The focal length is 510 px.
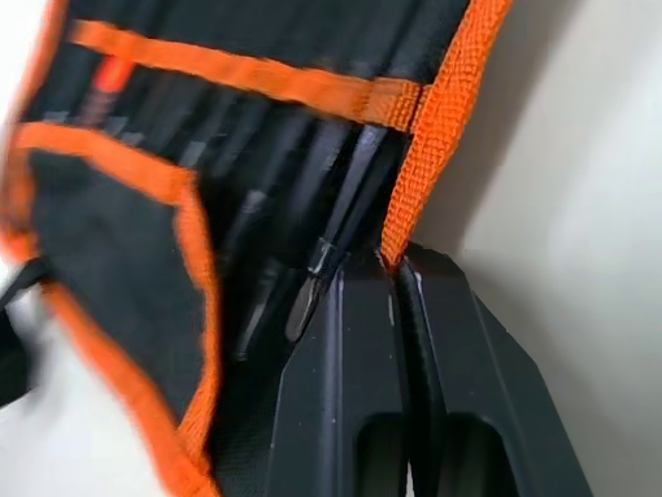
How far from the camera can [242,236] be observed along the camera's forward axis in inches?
4.48

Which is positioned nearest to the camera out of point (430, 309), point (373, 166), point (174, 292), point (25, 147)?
point (430, 309)

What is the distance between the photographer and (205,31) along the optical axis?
0.470 feet

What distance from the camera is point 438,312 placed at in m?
0.072

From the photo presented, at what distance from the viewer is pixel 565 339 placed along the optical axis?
0.080 meters

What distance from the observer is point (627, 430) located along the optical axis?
7.4 cm

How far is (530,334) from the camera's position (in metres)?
0.084

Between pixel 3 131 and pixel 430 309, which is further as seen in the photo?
pixel 3 131

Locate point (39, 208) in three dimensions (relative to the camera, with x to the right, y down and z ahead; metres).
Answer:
(-0.110, -0.015, 0.192)

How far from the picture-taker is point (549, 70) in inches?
3.34

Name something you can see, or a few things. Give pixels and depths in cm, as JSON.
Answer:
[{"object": "orange binding", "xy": [438, 138], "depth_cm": 8.7}]

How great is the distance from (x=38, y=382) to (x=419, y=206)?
16.1 cm

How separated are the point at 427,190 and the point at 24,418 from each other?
0.559ft

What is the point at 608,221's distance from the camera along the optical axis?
0.262 feet

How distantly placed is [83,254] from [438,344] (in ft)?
0.448

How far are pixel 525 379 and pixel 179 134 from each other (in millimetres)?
112

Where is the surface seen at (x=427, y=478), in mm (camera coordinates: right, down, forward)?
(12, 28, 63)

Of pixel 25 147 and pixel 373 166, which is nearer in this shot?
pixel 373 166
